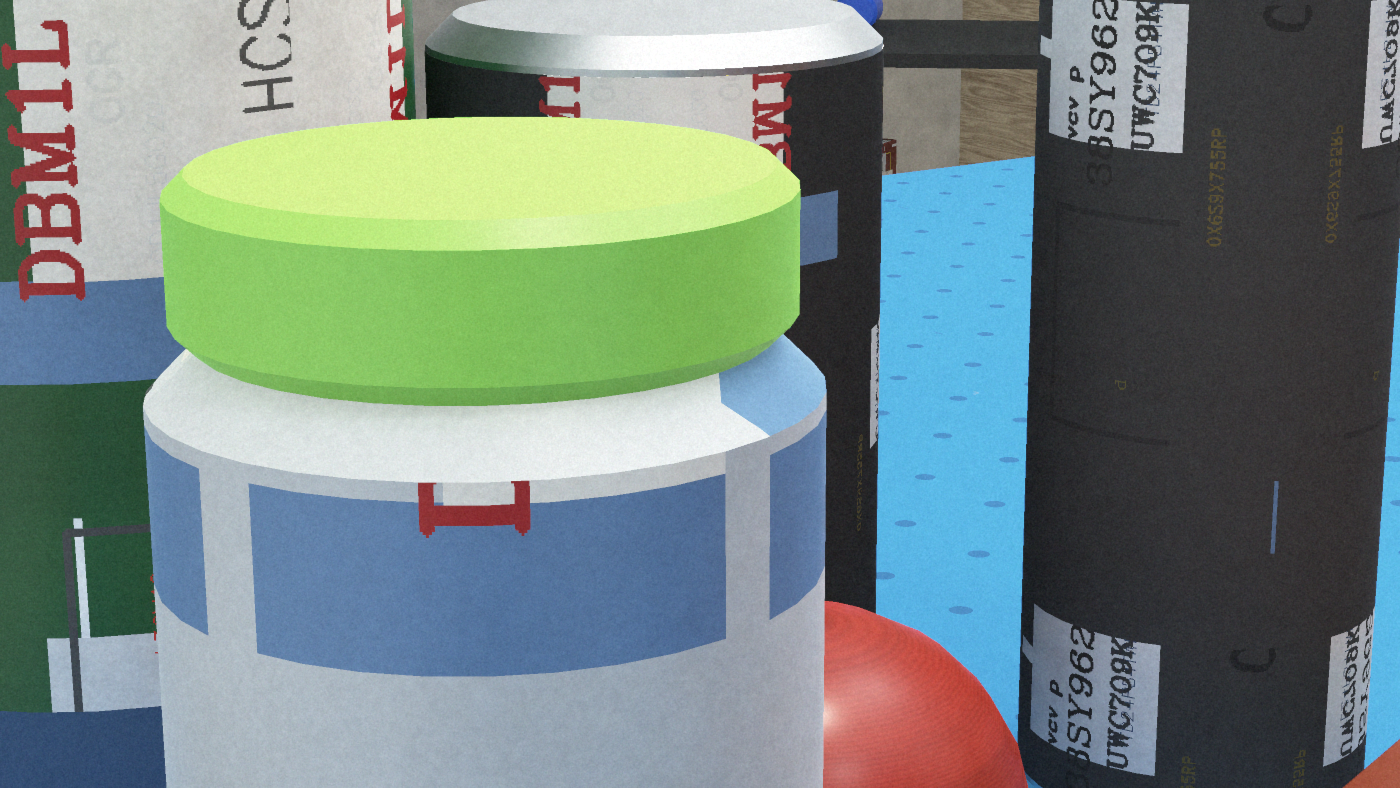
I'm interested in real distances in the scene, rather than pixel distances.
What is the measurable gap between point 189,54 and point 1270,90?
0.144 metres

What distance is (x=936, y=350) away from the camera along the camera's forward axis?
0.680 m

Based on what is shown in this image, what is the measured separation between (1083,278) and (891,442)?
22.9cm

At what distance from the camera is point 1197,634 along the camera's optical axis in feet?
1.219

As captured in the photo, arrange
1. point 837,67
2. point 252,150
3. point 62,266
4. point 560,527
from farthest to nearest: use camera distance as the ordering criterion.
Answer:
point 837,67 → point 62,266 → point 252,150 → point 560,527

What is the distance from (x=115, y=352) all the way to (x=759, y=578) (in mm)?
132

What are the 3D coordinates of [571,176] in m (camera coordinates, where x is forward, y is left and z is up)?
(0.219, 0.011, 0.018)

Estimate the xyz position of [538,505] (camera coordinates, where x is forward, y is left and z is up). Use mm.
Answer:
(203, 13, -9)

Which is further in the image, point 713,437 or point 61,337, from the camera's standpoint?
point 61,337

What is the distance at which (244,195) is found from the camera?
0.212 m

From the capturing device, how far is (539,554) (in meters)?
0.204

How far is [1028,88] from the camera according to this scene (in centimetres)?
440.7

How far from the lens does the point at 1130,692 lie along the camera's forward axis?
1.238ft

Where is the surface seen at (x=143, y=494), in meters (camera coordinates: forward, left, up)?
(0.327, 0.070, -0.013)

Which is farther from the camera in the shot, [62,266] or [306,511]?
[62,266]

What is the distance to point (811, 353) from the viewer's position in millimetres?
361

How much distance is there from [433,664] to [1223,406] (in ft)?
0.603

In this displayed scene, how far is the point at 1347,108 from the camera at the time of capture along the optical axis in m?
0.355

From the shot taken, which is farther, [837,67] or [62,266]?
[837,67]

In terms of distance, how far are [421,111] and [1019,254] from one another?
123.09 inches

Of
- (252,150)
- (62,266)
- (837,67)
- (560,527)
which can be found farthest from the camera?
(837,67)

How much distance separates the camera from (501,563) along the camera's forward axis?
204mm
